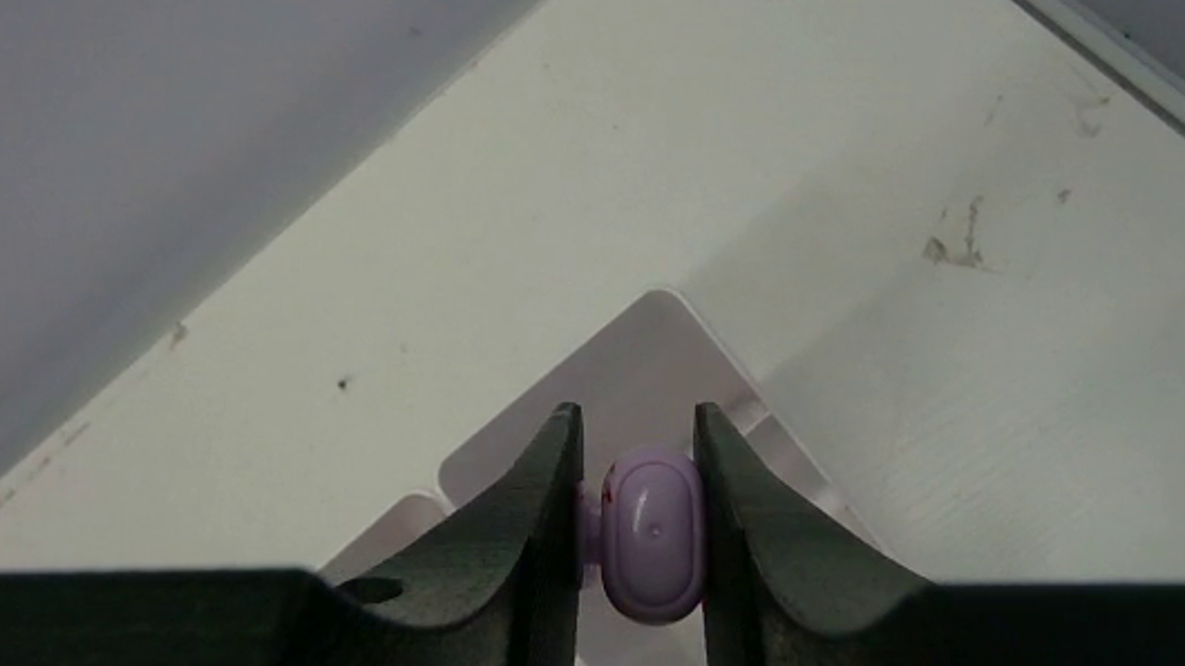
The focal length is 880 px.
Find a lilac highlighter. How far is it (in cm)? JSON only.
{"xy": [642, 535], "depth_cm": 11.4}
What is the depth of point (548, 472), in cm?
11.2
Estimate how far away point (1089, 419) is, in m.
0.337
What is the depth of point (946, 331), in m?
0.365
